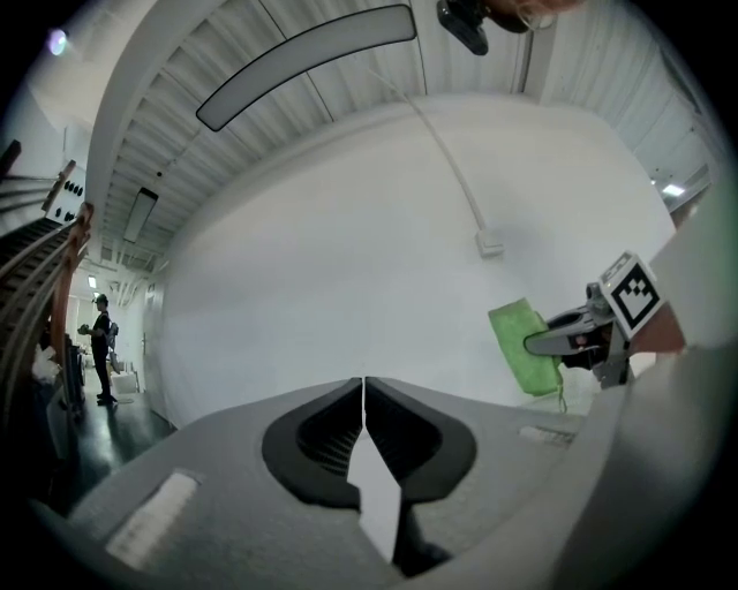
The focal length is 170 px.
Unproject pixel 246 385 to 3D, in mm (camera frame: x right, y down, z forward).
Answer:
(-640, 499, 767)

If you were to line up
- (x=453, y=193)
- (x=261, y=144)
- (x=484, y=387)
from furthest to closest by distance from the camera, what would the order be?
(x=261, y=144)
(x=453, y=193)
(x=484, y=387)

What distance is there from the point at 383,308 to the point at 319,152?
1.058 meters

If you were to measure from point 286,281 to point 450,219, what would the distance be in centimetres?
76.1

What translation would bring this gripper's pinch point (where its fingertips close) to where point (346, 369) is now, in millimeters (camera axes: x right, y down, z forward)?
(-79, 235, 515)

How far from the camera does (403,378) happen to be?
55.7cm

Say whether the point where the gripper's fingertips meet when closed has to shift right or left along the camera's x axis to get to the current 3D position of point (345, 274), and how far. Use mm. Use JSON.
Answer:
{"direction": "left", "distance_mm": 89}

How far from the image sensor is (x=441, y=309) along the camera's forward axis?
0.565 m

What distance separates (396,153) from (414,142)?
12.9 cm

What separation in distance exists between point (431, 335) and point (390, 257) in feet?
1.060

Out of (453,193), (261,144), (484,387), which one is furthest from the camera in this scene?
(261,144)

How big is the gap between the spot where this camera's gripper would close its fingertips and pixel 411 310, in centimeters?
50.8

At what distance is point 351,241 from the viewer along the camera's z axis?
719mm

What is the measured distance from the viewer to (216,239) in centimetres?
111.5

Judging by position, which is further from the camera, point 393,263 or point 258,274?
point 258,274

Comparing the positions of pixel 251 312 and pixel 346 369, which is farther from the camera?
pixel 251 312

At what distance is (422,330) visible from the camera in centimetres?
57.0

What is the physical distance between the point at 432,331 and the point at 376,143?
1.006 meters

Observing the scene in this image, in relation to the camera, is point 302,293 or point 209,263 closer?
point 302,293

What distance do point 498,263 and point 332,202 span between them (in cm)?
76.7

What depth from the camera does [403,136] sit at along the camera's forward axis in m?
0.754

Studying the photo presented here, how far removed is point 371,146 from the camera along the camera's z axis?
80.0 centimetres

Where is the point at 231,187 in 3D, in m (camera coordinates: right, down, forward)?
(-1.241, -0.981, 1.233)

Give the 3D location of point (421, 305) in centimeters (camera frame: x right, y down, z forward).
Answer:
(19.4, 4.5, 58.7)

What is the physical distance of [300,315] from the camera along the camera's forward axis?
729mm

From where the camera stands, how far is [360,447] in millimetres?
413

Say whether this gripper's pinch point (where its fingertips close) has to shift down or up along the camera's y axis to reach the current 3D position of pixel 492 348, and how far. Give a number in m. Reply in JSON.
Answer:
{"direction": "down", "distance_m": 0.131}
